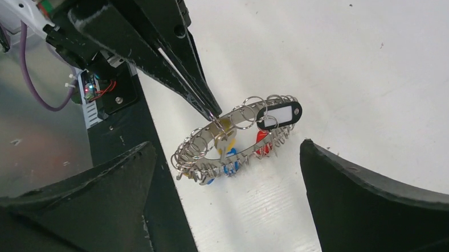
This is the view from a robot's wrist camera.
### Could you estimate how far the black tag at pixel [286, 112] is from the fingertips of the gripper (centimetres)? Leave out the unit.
9.1

